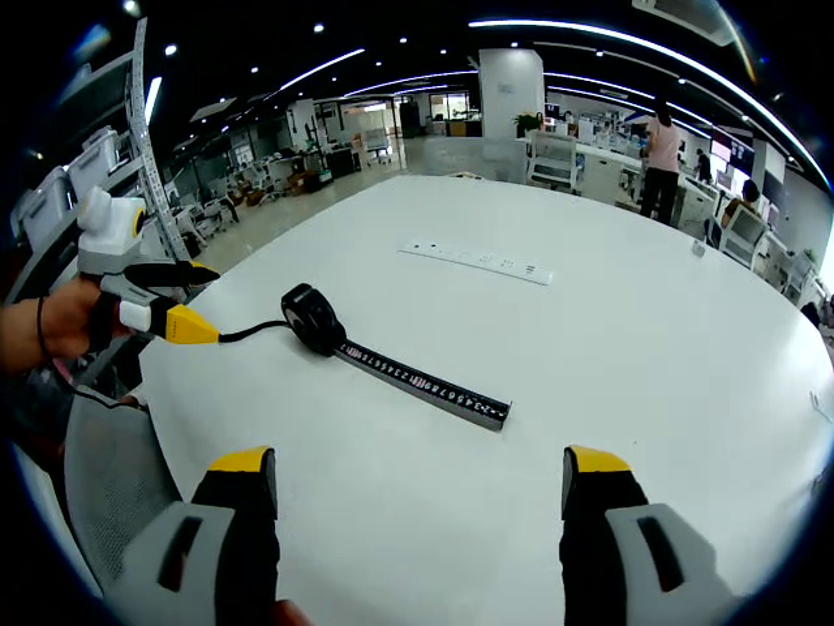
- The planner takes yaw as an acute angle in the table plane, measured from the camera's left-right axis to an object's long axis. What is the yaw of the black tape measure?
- 31°.
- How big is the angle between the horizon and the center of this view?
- 41°.
